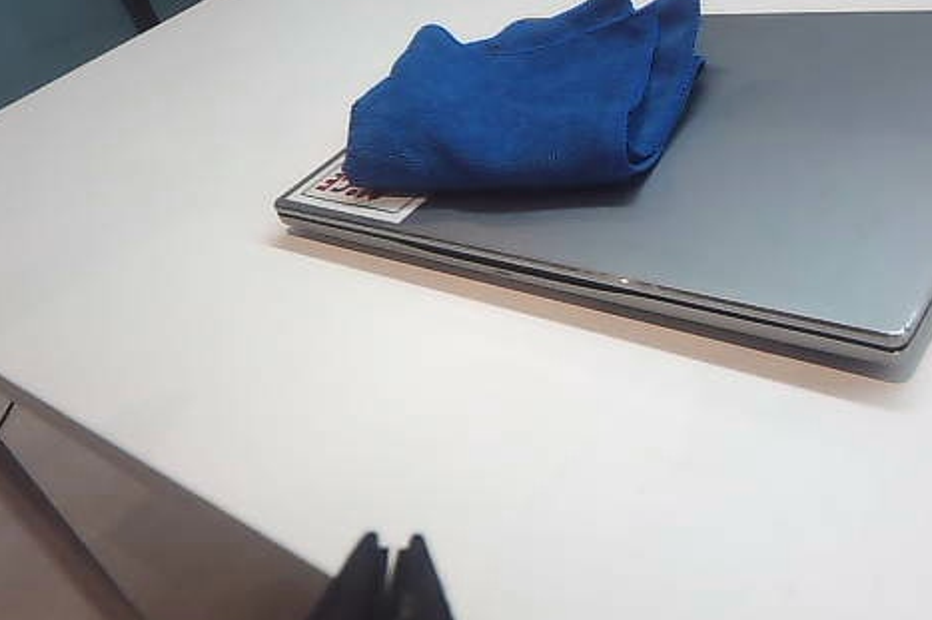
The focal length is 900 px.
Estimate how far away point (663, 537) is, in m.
0.259
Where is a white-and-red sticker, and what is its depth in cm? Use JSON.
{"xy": [360, 196], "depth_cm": 45.9}
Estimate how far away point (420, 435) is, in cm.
32.3
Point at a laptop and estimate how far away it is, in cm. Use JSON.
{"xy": [827, 164], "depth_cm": 36.3}
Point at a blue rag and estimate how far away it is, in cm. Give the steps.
Pixel: (529, 104)
Edge pixels: (347, 134), (700, 69)
Size in pixels = sqrt((700 - 347)^2 + (134 - 69)^2) = 359 px
True size: about 17.4 cm
Depth = focal length * true size / size in pixels = 900 * 17.4 / 359 = 43.6 cm
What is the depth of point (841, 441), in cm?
26.9
